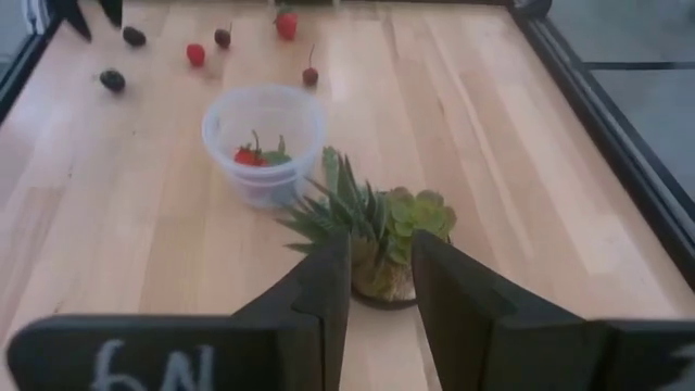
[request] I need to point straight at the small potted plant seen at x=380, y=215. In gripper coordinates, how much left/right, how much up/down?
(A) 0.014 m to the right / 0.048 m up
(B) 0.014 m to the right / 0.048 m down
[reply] B
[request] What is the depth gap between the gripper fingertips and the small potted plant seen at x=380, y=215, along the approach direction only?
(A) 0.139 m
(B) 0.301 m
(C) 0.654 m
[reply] A
